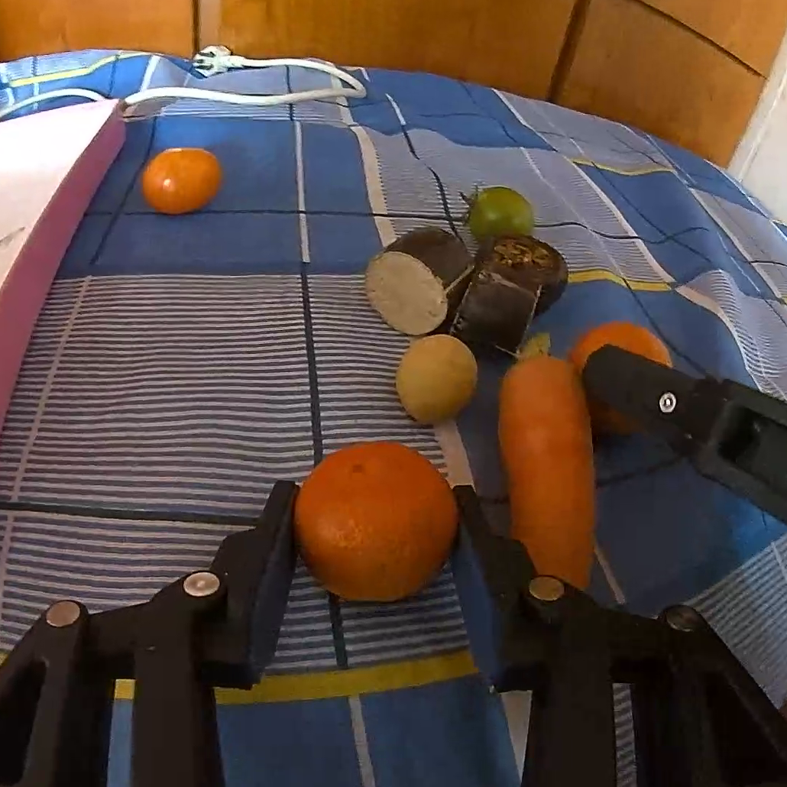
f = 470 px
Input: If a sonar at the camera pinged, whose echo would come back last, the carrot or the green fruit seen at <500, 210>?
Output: the green fruit
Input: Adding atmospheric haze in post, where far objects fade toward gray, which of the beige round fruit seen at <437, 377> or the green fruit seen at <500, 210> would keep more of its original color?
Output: the beige round fruit
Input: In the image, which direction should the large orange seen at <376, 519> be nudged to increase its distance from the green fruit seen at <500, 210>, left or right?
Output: left
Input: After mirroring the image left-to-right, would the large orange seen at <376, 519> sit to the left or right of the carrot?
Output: right
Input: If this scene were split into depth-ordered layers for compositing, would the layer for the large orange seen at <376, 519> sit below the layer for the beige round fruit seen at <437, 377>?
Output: no
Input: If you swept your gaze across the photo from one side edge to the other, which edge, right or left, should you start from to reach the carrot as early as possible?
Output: right
